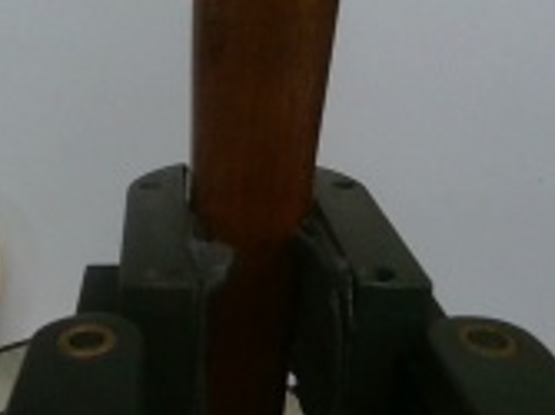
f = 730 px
Estimate how far from the lens the point at column 114, row 87 is. No need to be exact.
The depth is 261 millimeters.

Estimate the camera's range to the point at column 171, row 340. No need to be exact.
Close to 74 millimeters.

How much farther from the viewer is the point at column 423, row 164 than the point at column 357, row 396? No need to be exact.
Estimated 194 millimeters.

Looking at this photo, what's the depth of the point at column 347, row 58? No need to be exact.
About 282 millimeters.

